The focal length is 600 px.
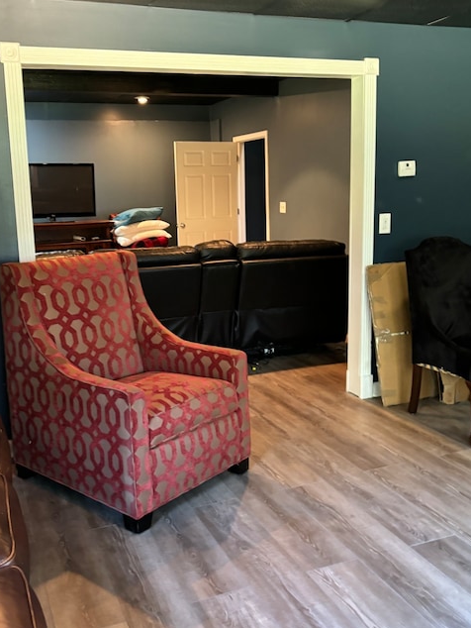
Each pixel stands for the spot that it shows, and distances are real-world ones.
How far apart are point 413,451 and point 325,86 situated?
3.82 metres

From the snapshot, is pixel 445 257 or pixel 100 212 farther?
pixel 100 212

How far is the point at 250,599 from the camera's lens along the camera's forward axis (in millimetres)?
2083

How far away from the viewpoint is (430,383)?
12.9 feet

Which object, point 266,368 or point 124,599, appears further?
point 266,368

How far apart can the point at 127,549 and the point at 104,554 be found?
3.5 inches

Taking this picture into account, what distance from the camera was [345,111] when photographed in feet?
17.8

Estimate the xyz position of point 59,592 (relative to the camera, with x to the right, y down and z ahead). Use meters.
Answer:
(-0.61, 0.97, 2.11)

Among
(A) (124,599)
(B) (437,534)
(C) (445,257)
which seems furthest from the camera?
(C) (445,257)

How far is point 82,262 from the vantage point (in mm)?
2977

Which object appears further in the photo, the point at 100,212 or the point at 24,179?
the point at 100,212

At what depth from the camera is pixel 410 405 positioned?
12.1 feet

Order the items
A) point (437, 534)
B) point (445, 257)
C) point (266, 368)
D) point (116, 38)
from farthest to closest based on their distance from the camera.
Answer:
point (266, 368)
point (445, 257)
point (116, 38)
point (437, 534)

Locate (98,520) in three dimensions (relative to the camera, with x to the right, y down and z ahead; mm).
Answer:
(-583, 873, 2563)

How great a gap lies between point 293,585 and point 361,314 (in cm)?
200

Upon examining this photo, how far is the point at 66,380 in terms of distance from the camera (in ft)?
8.31

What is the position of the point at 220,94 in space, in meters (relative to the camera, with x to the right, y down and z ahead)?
(-0.17, -2.42, 6.46)

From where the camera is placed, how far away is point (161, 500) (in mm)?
2514

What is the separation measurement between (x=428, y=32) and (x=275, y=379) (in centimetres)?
248

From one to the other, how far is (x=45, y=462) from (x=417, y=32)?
324 cm

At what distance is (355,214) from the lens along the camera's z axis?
375 cm

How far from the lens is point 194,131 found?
27.8 ft

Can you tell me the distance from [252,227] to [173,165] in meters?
1.49
